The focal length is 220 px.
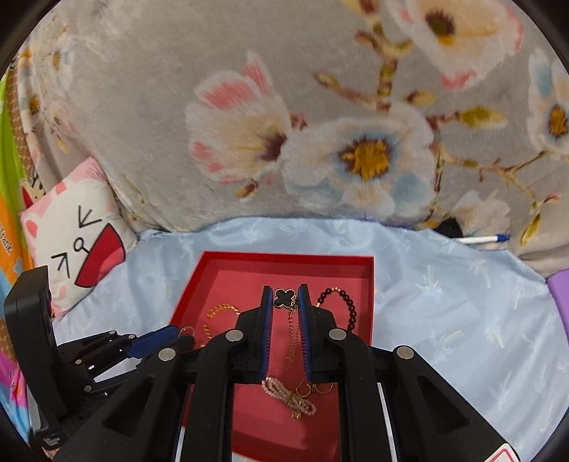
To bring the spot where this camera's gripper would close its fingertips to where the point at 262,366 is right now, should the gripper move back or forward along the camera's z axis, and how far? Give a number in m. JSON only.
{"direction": "back", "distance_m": 0.063}

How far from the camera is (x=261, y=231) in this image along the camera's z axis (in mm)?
393

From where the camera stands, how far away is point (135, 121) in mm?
266

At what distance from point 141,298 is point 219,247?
19.5 centimetres

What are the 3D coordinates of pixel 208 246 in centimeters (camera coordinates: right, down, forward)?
(-15.1, 1.5, 41.4)

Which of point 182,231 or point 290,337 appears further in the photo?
point 182,231

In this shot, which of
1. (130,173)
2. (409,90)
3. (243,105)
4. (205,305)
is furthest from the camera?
(130,173)

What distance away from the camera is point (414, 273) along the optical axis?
25.2 centimetres

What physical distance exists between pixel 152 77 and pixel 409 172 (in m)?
0.377

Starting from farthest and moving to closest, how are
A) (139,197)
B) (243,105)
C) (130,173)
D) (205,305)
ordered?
(139,197) → (130,173) → (205,305) → (243,105)

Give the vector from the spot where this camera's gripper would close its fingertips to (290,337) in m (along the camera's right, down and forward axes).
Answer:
(0.004, 0.082, 0.119)

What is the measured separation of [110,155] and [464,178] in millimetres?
649

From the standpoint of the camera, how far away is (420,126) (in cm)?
19.1

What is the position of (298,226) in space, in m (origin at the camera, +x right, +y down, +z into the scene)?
(0.020, -0.020, 0.372)

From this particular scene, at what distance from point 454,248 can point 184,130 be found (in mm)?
440

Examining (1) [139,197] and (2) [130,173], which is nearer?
(2) [130,173]

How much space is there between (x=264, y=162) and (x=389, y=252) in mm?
219

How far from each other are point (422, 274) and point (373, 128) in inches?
7.57

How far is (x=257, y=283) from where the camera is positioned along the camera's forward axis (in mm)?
313

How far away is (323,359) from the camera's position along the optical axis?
0.068 metres

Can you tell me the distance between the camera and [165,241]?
46.7 centimetres

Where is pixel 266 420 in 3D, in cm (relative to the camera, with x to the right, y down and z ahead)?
(-2.2, 20.2, 18.3)

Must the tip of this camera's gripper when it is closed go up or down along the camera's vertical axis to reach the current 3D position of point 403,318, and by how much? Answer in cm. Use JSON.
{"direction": "down", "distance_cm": 6.0}

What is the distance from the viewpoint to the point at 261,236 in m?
0.388

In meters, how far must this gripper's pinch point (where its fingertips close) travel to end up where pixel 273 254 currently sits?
0.155

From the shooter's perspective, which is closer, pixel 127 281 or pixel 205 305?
pixel 205 305

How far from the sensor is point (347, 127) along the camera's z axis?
8.80 inches
